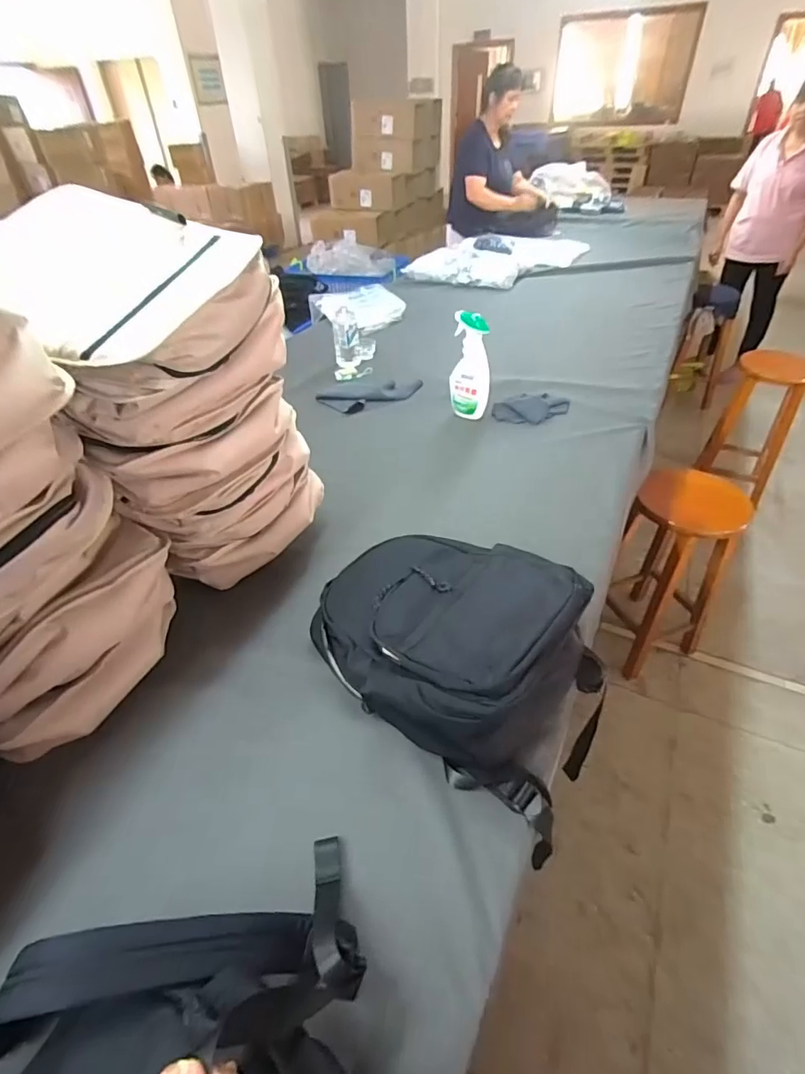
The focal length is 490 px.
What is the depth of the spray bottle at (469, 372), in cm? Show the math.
Edge pixels: (469, 312), (469, 420)
Real span ~ 27.4 cm
Apparent span = 420 - 312 = 108 px
Depth = focal length * real span / apparent span = 490 * 27.4 / 108 = 124.3 cm
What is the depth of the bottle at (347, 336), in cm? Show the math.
Edge pixels: (343, 305), (349, 365)
Real span ~ 18.3 cm
Apparent span = sqrt((349 - 343)**2 + (365 - 305)**2) = 60 px
Depth = focal length * real span / apparent span = 490 * 18.3 / 60 = 149.4 cm
